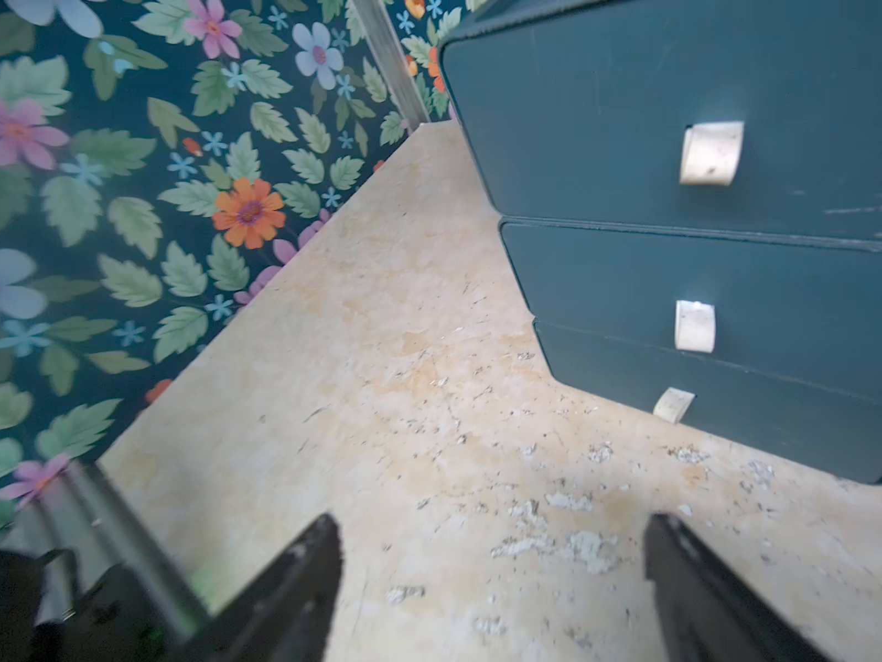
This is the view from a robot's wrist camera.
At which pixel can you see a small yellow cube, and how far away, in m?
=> Not visible
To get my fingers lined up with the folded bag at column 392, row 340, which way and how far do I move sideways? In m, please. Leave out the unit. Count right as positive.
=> Not found
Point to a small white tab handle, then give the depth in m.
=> column 709, row 153, 0.105 meters
